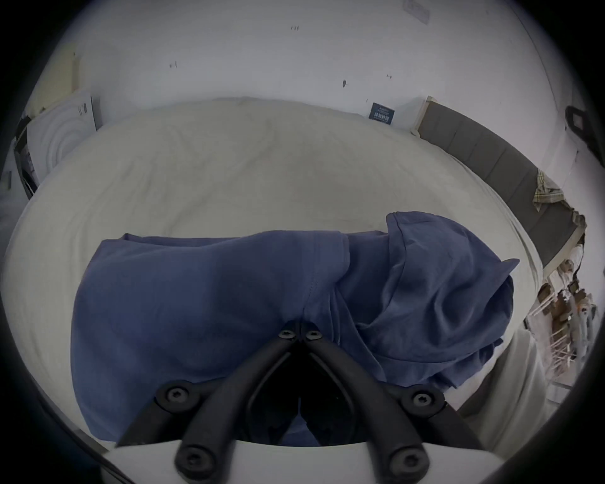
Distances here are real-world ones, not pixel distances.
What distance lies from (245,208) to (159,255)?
9.9cm

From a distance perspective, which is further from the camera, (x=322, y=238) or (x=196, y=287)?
(x=322, y=238)

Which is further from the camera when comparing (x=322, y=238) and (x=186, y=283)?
(x=322, y=238)

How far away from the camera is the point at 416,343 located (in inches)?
4.13

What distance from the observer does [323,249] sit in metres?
0.11

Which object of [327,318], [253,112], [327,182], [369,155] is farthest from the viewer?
[253,112]

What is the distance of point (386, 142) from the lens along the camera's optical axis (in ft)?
1.53

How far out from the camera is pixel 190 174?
0.634ft

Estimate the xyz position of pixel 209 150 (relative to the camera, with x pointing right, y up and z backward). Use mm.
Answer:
(-149, 148, -237)

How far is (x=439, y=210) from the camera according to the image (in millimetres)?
272

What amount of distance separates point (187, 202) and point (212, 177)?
5.1 cm

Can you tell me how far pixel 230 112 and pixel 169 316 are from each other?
0.57 metres

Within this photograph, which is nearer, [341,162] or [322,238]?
[322,238]

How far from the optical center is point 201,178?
19.1 cm

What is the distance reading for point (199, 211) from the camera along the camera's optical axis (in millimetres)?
160

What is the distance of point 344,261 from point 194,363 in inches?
4.64

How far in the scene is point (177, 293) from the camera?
0.286 ft

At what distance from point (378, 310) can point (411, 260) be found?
0.04 m

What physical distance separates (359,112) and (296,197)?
109.2 cm

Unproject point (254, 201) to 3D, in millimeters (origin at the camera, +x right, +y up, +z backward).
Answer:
(-51, 44, -183)

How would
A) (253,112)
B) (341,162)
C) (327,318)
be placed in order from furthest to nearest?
1. (253,112)
2. (341,162)
3. (327,318)

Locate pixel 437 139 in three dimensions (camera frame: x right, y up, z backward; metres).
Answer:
(0.805, 0.620, -0.758)

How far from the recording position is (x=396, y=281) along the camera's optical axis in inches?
4.52
